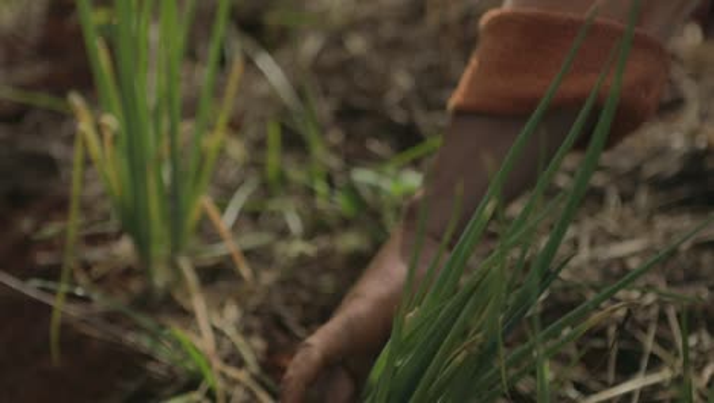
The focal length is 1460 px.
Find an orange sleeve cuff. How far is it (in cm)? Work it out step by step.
Location: (543, 55)
Edge pixels: (470, 61), (667, 74)
Size in the image = sqrt((667 - 470)^2 + (74 - 61)^2) = 197 px
Real size ≈ 11.0 cm
Depth = focal length * real size / size in the image = 1460 * 11.0 / 197 = 81.5 cm
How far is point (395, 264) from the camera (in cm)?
83.0
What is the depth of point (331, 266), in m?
1.019
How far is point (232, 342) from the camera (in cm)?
93.8
